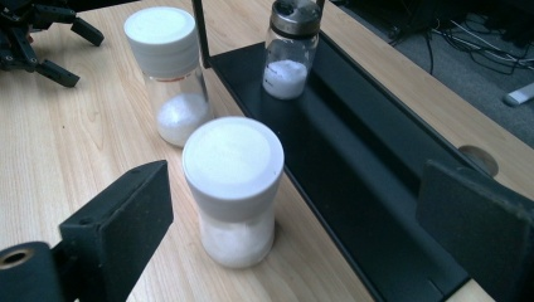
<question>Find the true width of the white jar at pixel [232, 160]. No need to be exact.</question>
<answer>Probably around 5 cm.</answer>
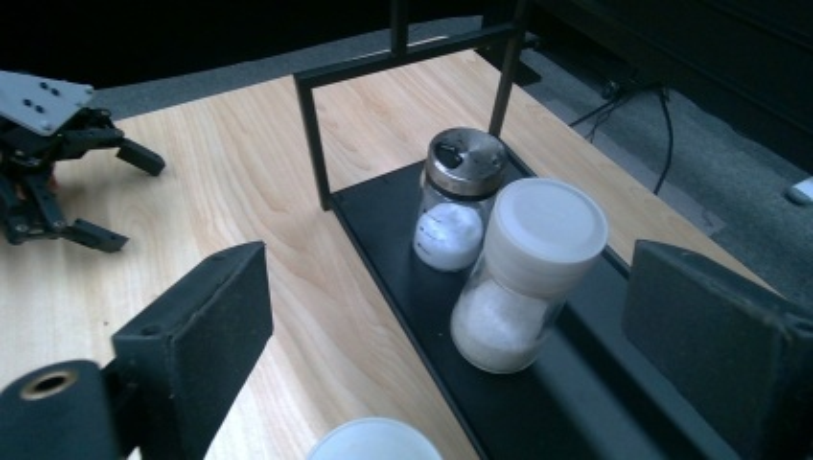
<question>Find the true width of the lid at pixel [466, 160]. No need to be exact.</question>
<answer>Probably around 5 cm.</answer>
